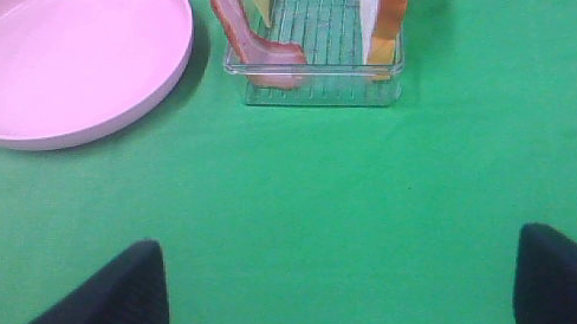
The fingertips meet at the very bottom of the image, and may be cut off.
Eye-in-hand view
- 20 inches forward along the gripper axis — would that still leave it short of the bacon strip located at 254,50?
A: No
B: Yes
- A
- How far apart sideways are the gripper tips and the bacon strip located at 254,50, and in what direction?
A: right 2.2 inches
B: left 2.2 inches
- B
